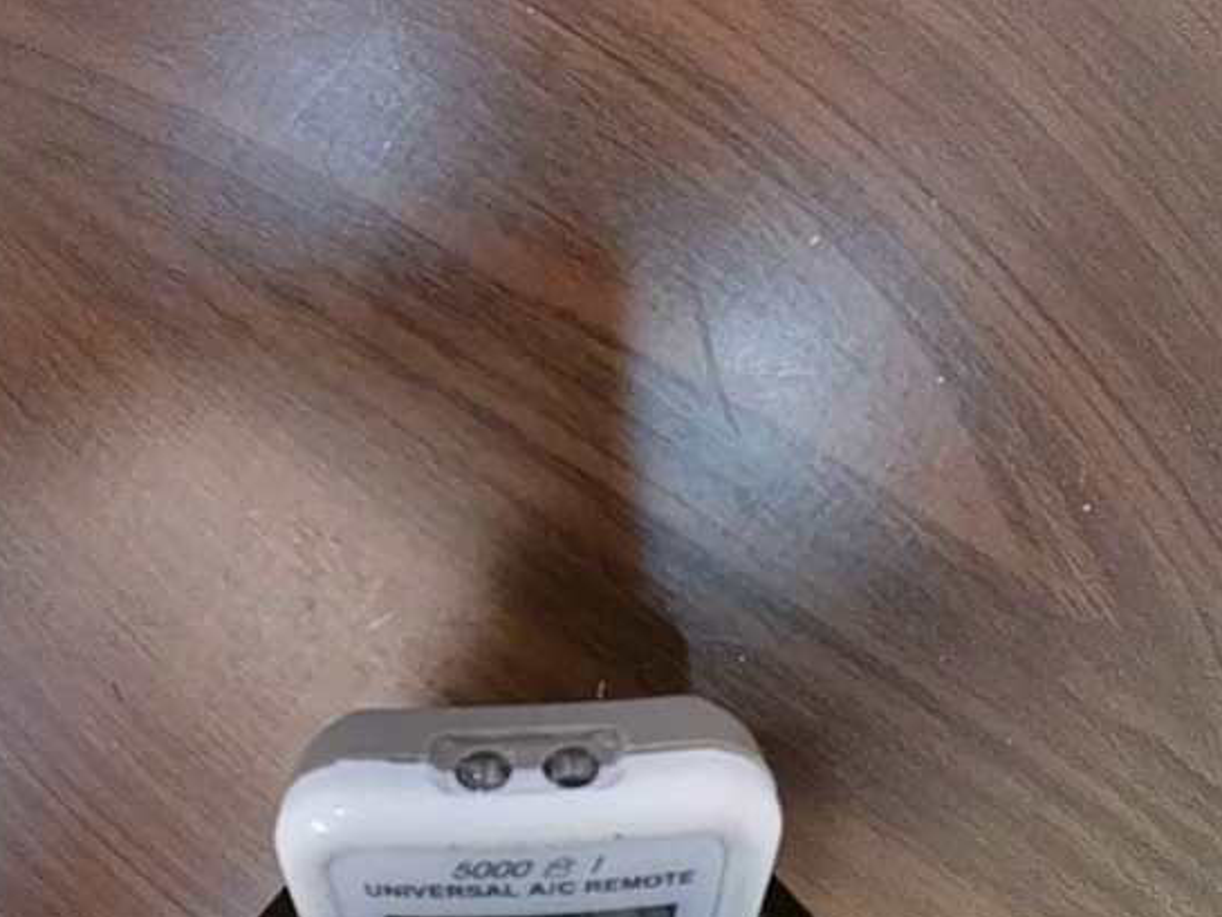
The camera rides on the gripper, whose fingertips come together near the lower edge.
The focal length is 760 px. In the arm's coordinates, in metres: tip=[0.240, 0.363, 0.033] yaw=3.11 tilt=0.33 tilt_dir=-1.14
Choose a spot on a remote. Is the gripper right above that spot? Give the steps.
Remote: pixel (530, 880)
Where the gripper would land: (531, 903)
Offset right in the image ≈ 0.003 m
Offset up in the image ≈ 0.021 m
Image right, in the arm's axes = (cos(yaw), sin(yaw)) = (cos(3.11), sin(3.11)) = (-1.000, 0.032)
Image up, in the arm's axes = (-sin(yaw), cos(yaw)) = (-0.032, -1.000)
Move = offset right × image right + offset up × image up = 0.003 × (-1.000, 0.032) + 0.021 × (-0.032, -1.000) = (-0.004, -0.021) m
Goal = tip + move = (0.240, 0.363) + (-0.004, -0.021) = (0.236, 0.342) m
Distance to move = √((-0.004)² + (-0.021)²) = 0.021 m
Lined up (within 0.02 m)? 0.021 ≥ 0.02, so no
